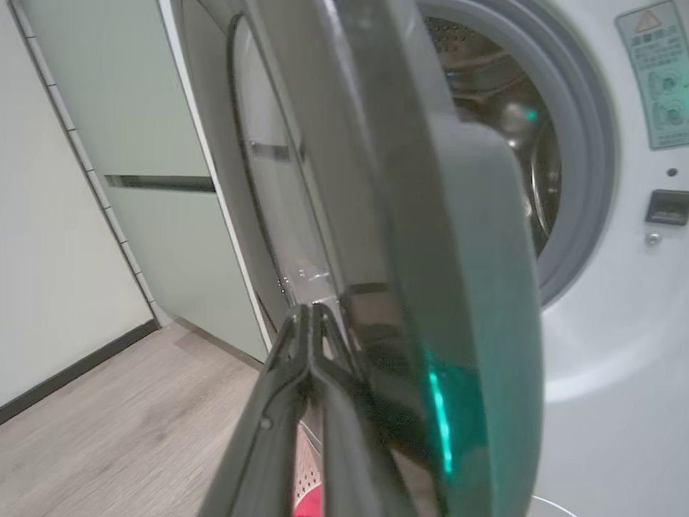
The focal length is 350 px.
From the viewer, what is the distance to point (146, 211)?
83.5 centimetres

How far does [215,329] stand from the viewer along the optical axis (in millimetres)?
937

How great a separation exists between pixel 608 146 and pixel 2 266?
1172mm

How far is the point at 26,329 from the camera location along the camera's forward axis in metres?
0.850

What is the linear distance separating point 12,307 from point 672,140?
4.086 ft

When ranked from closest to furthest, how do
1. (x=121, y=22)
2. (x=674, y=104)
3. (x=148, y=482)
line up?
(x=674, y=104) → (x=121, y=22) → (x=148, y=482)

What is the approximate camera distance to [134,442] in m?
0.727

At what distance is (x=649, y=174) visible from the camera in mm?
265

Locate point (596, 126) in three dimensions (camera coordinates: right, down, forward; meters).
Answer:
(0.179, -0.094, 0.271)

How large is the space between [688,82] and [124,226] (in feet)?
3.690

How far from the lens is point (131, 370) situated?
3.177 feet

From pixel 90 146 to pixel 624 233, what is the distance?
1.057 m

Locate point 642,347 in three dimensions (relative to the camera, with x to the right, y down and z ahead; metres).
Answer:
(0.244, 0.073, 0.299)

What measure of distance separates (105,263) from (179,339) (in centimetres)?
32.2

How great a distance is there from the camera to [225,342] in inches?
40.63

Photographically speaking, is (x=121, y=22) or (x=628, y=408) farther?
(x=121, y=22)

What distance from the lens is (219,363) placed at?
945mm

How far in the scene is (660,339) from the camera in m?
0.287

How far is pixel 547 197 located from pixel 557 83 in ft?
0.279

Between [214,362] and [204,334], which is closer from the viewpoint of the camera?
[214,362]

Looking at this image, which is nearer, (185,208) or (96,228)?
(185,208)

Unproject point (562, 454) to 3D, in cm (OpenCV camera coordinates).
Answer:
(24.0, 21.5, 38.7)

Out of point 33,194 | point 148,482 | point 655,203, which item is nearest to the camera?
point 655,203
